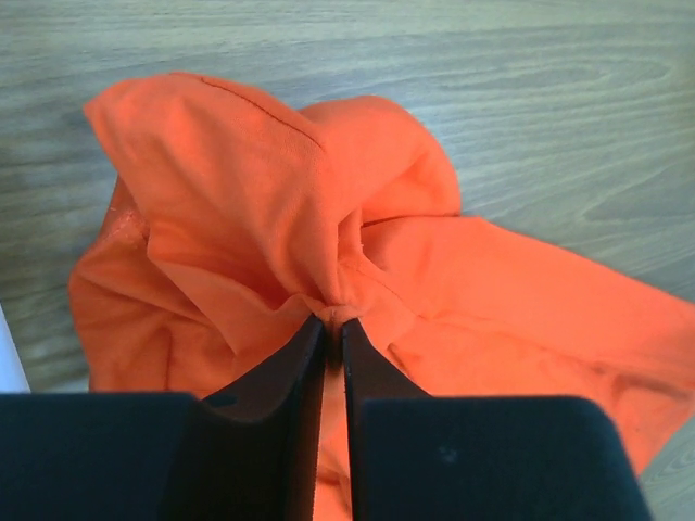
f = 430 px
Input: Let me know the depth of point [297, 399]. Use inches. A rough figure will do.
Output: 3 in
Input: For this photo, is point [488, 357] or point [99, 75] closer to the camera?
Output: point [99, 75]
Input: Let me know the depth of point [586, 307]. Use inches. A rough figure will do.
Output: 12 in
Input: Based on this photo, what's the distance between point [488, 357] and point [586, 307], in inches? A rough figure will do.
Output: 4 in
